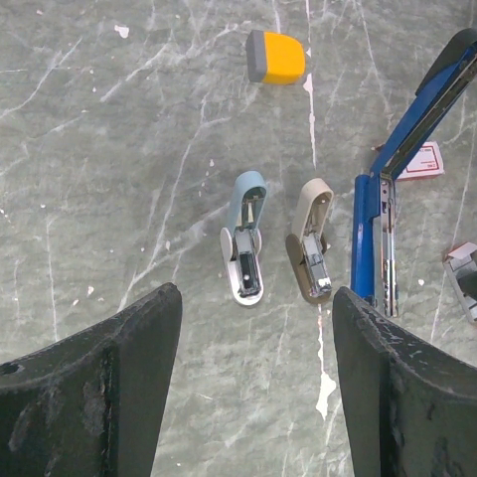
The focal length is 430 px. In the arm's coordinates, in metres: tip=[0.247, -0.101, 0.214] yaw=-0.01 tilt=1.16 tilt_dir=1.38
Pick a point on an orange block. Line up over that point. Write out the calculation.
Orange block: pixel (278, 57)
Where the gripper would land: (162, 320)
Offset right in the image ≈ 0.083 m
Offset up in the image ≈ 0.241 m
Image right, in the arm's axes = (cos(yaw), sin(yaw)) = (cos(-0.01), sin(-0.01)) = (1.000, -0.010)
Image up, in the arm's axes = (-sin(yaw), cos(yaw)) = (0.010, 1.000)
Move = offset right · image right + offset up · image up = 0.083 · (1.000, -0.010) + 0.241 · (0.010, 1.000) = (0.085, 0.240) m
Target = tip + move = (0.247, -0.101) + (0.085, 0.240) = (0.332, 0.139) m
Distance to move = √(0.085² + 0.240²) = 0.255 m
Lined up to begin with (within 0.02 m)? 0.255 ≥ 0.02, so no
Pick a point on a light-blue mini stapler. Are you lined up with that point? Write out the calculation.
Light-blue mini stapler: pixel (245, 248)
Where the gripper would land: (162, 320)
Offset right in the image ≈ 0.059 m
Offset up in the image ≈ 0.060 m
Image right, in the arm's axes = (cos(yaw), sin(yaw)) = (cos(-0.01), sin(-0.01)) = (1.000, -0.010)
Image up, in the arm's axes = (-sin(yaw), cos(yaw)) = (0.010, 1.000)
Move = offset right · image right + offset up · image up = 0.059 · (1.000, -0.010) + 0.060 · (0.010, 1.000) = (0.060, 0.059) m
Target = tip + move = (0.247, -0.101) + (0.060, 0.059) = (0.307, -0.042) m
Distance to move = √(0.060² + 0.059²) = 0.084 m
Lined up (within 0.02 m)? 0.084 ≥ 0.02, so no
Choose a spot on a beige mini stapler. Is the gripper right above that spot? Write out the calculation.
Beige mini stapler: pixel (310, 248)
Where the gripper would land: (162, 320)
Offset right in the image ≈ 0.117 m
Offset up in the image ≈ 0.064 m
Image right, in the arm's axes = (cos(yaw), sin(yaw)) = (cos(-0.01), sin(-0.01)) = (1.000, -0.010)
Image up, in the arm's axes = (-sin(yaw), cos(yaw)) = (0.010, 1.000)
Move = offset right · image right + offset up · image up = 0.117 · (1.000, -0.010) + 0.064 · (0.010, 1.000) = (0.118, 0.063) m
Target = tip + move = (0.247, -0.101) + (0.118, 0.063) = (0.365, -0.038) m
Distance to move = √(0.118² + 0.063²) = 0.134 m
Lined up (within 0.02 m)? 0.134 ≥ 0.02, so no
